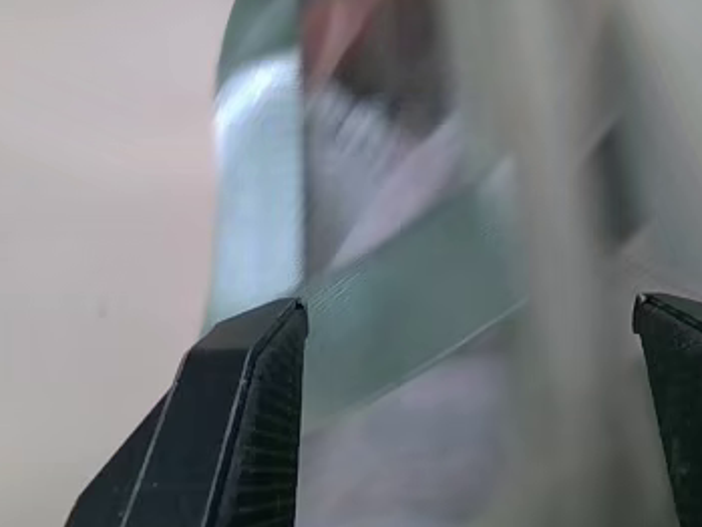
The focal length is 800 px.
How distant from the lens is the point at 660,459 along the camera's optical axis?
92 mm

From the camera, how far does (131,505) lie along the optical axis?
0.064 metres

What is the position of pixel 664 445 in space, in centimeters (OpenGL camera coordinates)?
(3.6, -2.1, -8.9)

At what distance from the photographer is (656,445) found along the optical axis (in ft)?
0.306

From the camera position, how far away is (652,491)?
3.61 inches

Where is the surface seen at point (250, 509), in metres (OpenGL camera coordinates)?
(-0.008, -0.021, -0.068)

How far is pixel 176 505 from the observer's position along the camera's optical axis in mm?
62

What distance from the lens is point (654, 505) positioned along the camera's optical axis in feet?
0.299

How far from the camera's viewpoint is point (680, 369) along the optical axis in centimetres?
8.6

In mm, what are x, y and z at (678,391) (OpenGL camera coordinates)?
(37, -14, -86)

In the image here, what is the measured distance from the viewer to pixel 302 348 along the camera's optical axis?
9.3 centimetres

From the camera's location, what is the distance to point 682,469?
0.085 metres
